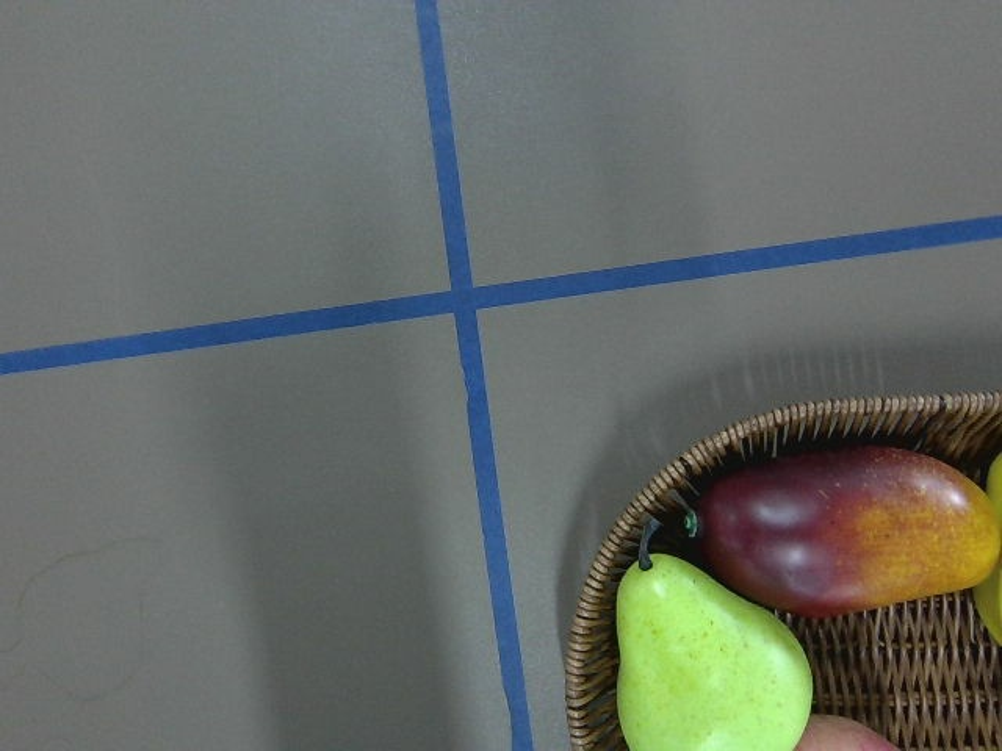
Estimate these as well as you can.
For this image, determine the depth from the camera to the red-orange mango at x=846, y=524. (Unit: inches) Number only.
10.5
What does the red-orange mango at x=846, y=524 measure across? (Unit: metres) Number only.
0.061
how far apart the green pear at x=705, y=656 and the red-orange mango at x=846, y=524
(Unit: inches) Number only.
2.8
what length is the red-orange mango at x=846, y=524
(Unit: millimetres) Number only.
110
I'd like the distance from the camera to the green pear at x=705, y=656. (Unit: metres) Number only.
0.263
